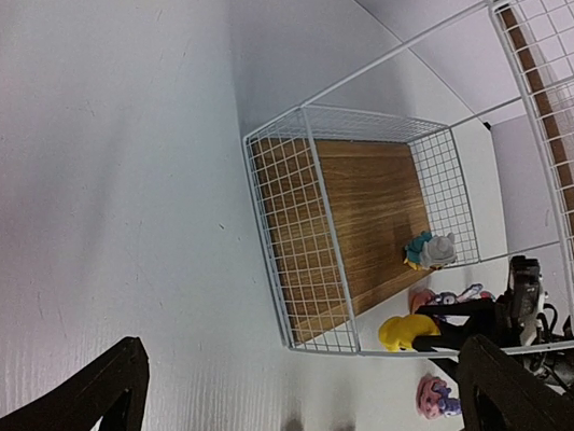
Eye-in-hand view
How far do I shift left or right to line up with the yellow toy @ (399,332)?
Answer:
94 millimetres right
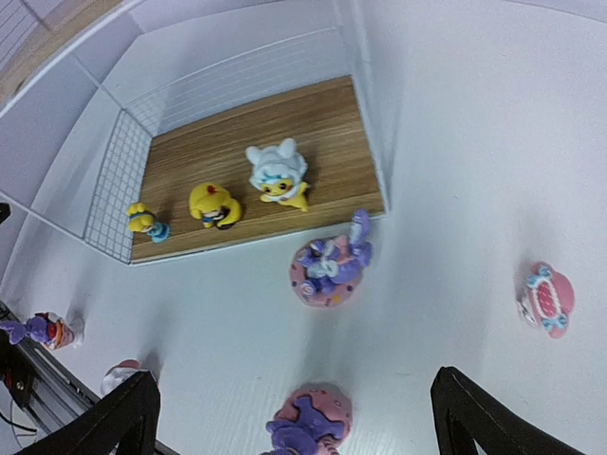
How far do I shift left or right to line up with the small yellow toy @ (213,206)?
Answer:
71 millimetres left
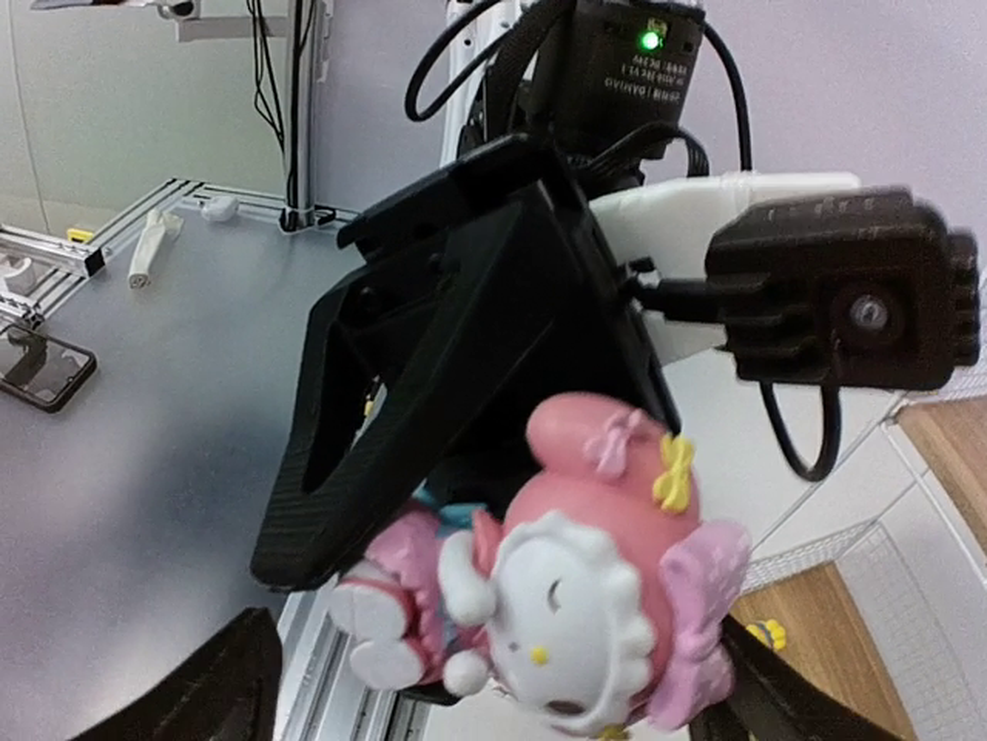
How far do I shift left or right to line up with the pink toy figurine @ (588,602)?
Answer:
14 millimetres right
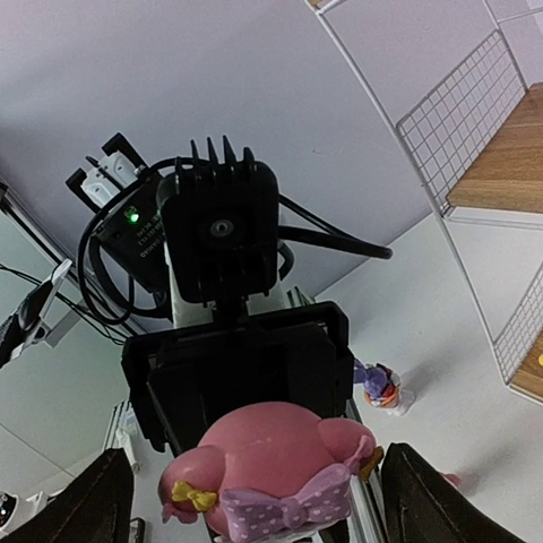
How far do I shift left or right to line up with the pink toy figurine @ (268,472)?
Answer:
3 millimetres right
